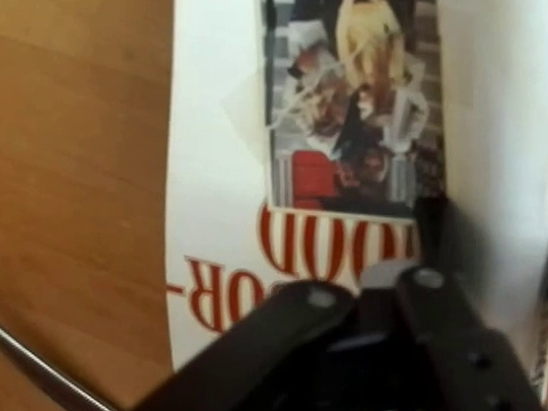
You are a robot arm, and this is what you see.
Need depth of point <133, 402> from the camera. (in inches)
The depth is 12.6 in.
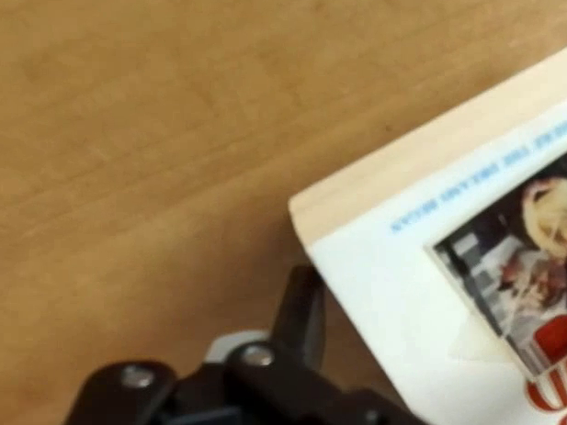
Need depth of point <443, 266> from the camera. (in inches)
The depth is 6.2 in.
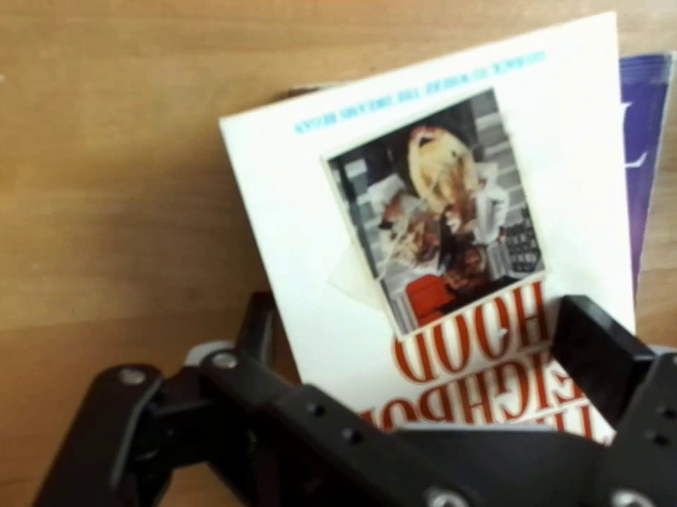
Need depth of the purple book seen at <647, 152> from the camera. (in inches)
The depth is 6.4 in.
